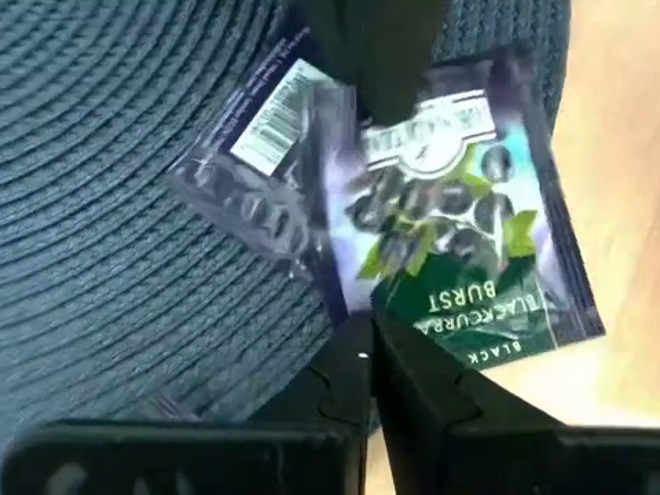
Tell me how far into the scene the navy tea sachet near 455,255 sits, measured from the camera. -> Close to 4.3 in.
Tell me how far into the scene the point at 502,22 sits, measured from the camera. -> Close to 4.8 in.
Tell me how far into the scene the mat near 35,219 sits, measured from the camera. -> Close to 4.3 in.
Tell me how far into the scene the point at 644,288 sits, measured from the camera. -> Close to 4.4 in.
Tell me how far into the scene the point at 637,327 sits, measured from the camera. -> Close to 4.4 in.
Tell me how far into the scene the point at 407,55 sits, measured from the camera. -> Close to 3.9 in.
